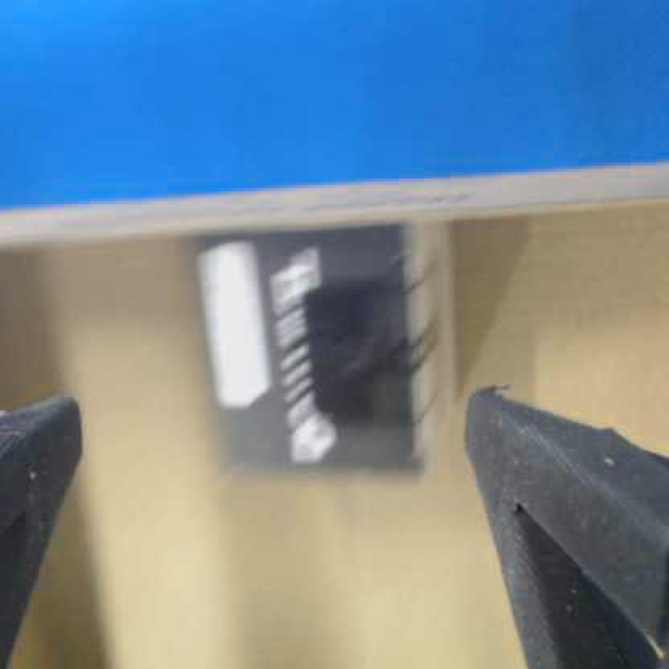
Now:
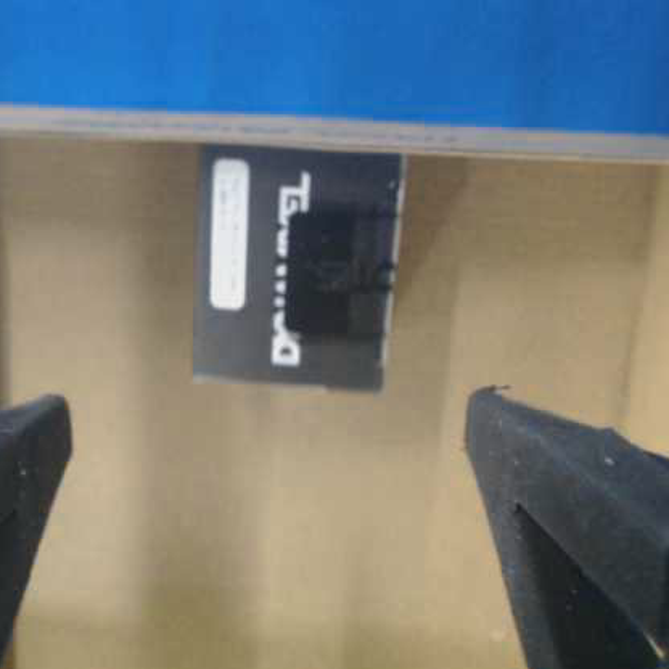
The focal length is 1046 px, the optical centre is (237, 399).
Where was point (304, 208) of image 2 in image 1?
[316, 285]
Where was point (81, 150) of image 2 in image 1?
[129, 246]
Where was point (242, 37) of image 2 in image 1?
[273, 115]
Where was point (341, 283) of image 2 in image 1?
[364, 363]
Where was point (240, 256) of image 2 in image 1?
[255, 343]
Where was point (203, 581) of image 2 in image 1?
out of view
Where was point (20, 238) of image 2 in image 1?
[82, 339]
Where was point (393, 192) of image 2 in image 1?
[406, 260]
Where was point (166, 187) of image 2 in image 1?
hidden
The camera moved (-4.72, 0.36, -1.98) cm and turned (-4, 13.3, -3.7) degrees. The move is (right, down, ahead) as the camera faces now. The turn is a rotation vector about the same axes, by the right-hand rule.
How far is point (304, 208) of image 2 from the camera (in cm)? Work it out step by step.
Same point in image 1: (316, 285)
Lens distortion: small
Corrected for the turn = (316, 285) rotated by (4, -13.3, 3.7) degrees = (81, 206)
Disparity in x = 81 - 304 = -223 px
Pixels from centre = 81 - 237 = -156 px
Depth = (focal length × move right - pixels from centre × move ahead) / disparity = (1046 × (-4.72) - (-156) × (-1.98)) / (-223) = (-4937.12 - 308.88) / (-223) = -5246 / (-223) = 23.5 cm
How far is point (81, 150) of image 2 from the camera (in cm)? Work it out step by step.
Same point in image 1: (129, 246)
Lens distortion: small
Corrected for the turn = (129, 246) rotated by (4, -13.3, 3.7) degrees = (-117, 145)
Disparity in x = -117 - 81 = -198 px
Pixels from centre = -117 - 237 = -354 px
Depth = (focal length × move right - pixels from centre × move ahead) / disparity = (1046 × (-4.72) - (-354) × (-1.98)) / (-198) = (-4937.12 - 700.92) / (-198) = -5638.04 / (-198) = 28.5 cm
